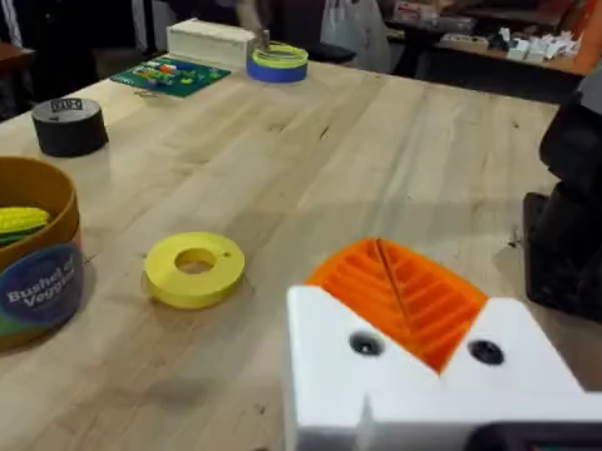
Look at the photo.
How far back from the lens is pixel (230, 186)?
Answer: about 546 mm
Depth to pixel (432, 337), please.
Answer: about 125 mm
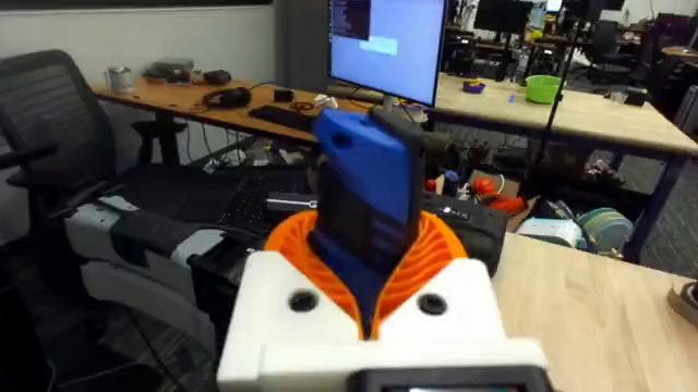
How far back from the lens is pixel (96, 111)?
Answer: about 1741 mm
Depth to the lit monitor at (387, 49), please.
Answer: about 1527 mm
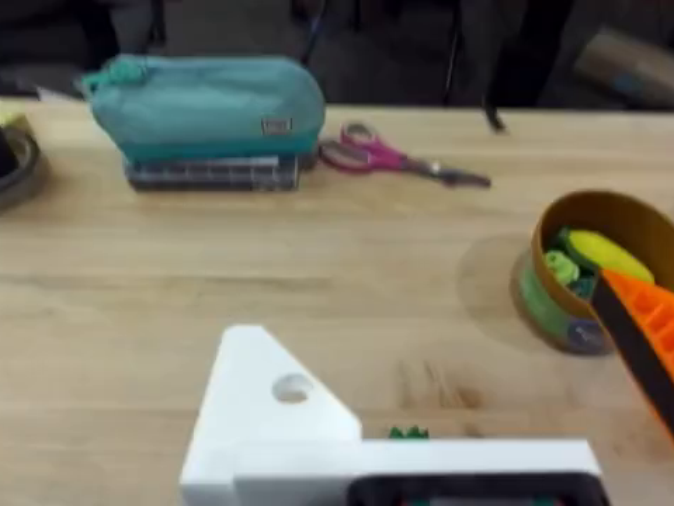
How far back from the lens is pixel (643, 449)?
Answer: about 434 mm
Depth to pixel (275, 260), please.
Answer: about 546 mm
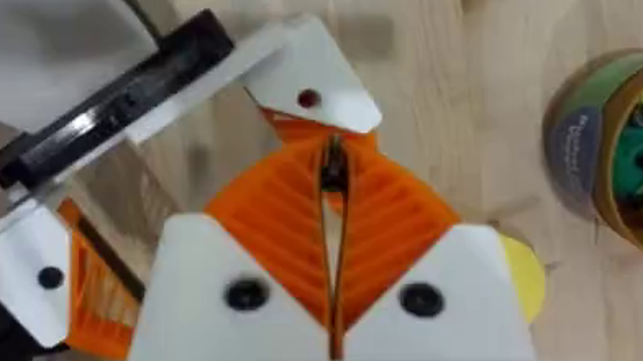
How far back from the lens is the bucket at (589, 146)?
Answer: about 380 mm
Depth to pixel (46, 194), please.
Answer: about 249 mm
